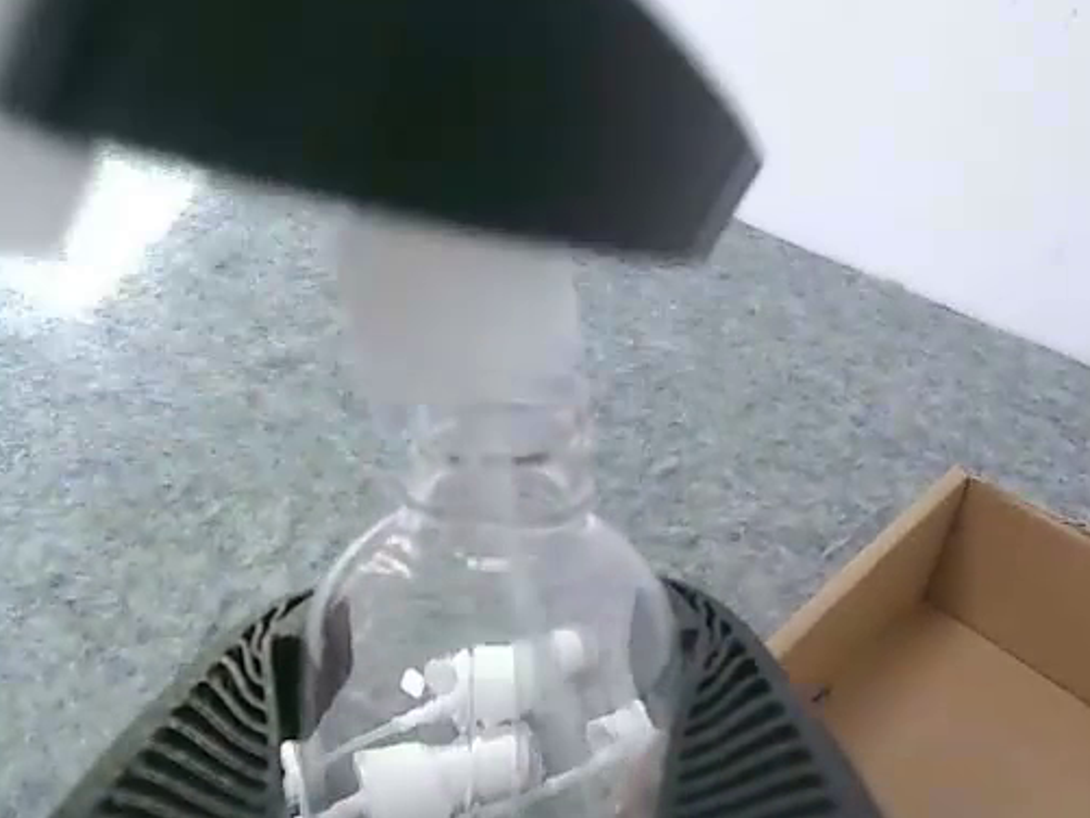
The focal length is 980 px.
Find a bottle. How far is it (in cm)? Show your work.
Position in the image: (475, 762)
Endpoints: (307, 638), (675, 638)
Apparent span = 675 - 307 = 368 px
True span ≈ 4.3 cm
Depth = focal length · true span / apparent span = 980 · 4.3 / 368 = 11.5 cm
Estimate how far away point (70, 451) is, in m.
0.33
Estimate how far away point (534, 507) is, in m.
0.11
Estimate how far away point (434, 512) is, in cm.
11.4
